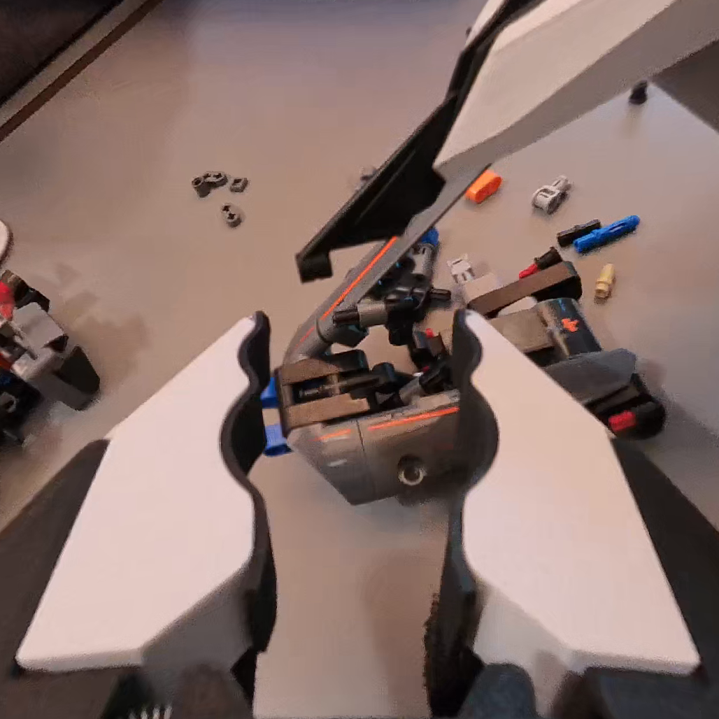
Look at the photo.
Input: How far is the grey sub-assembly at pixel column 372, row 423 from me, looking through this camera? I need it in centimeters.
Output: 16.7 centimeters
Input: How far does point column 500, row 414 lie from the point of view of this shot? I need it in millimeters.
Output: 97 millimeters
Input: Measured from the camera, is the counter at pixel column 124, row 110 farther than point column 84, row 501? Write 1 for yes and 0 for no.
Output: 1
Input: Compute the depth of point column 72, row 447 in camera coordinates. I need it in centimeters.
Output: 24.0 centimeters
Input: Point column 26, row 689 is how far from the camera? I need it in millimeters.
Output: 57 millimeters
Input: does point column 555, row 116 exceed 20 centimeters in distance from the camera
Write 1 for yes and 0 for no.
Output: 0
